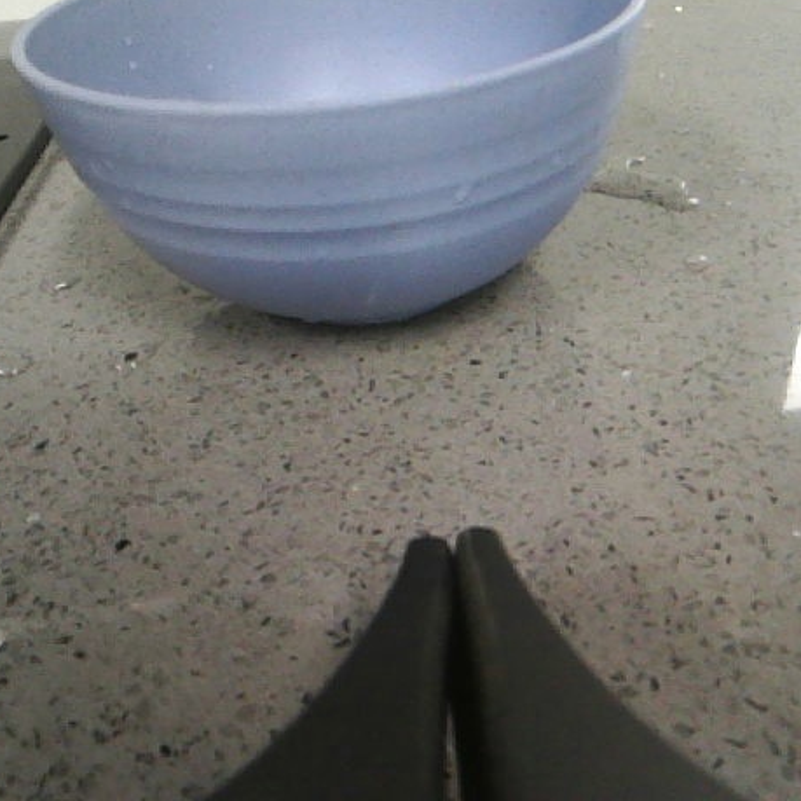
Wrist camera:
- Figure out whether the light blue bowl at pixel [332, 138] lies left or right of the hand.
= left
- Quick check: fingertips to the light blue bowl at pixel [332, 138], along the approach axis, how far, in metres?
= 0.061
